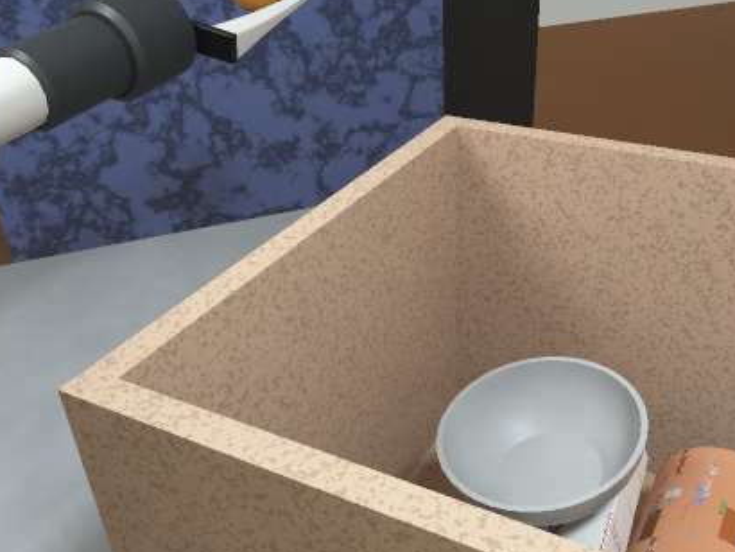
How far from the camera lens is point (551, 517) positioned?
0.352m

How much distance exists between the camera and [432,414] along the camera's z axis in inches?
21.78

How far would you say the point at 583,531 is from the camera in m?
0.380

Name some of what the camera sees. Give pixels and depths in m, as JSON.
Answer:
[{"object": "bowl", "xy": [544, 439], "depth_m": 0.425}]

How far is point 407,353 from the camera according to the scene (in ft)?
1.623

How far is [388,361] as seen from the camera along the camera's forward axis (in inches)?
18.61

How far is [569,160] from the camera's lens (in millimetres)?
458

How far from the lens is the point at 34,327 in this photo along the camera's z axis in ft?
2.428

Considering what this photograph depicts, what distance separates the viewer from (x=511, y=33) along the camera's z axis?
1739mm
